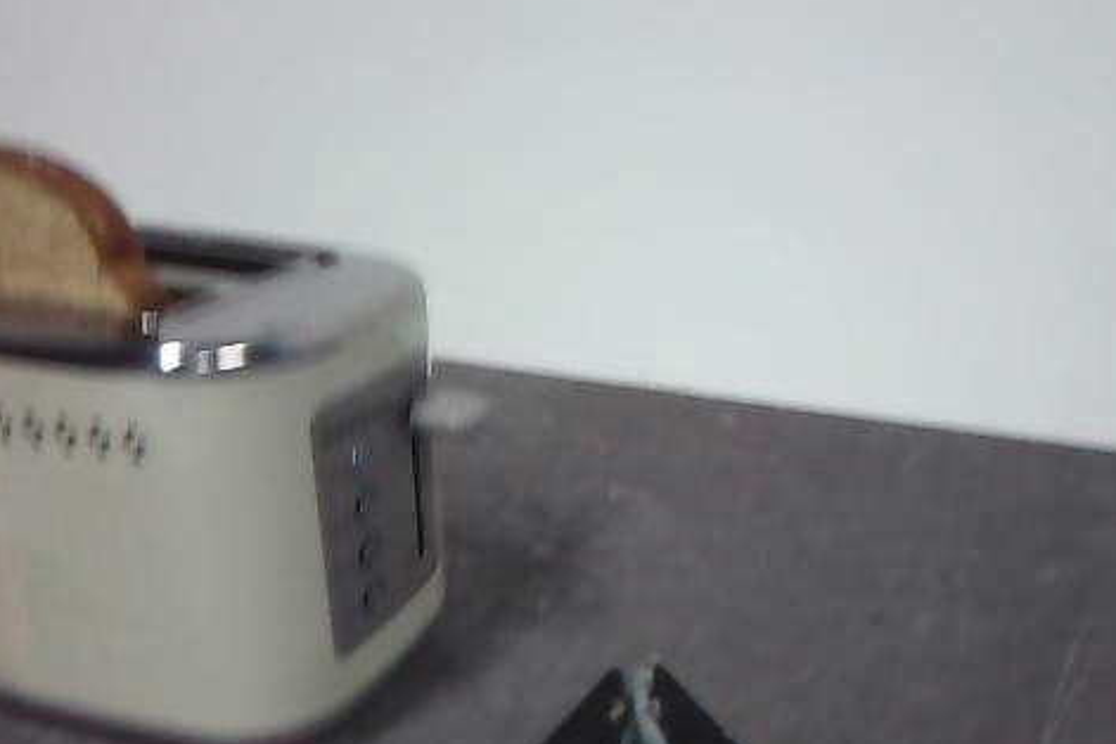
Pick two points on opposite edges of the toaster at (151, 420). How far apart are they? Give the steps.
Real size ≈ 21.6 cm
Endpoints: (151, 231), (151, 730)
Size in pixels = 730 - 231 = 499 px
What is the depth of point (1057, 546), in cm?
61.7
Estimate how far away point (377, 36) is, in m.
0.788
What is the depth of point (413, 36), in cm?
78.0
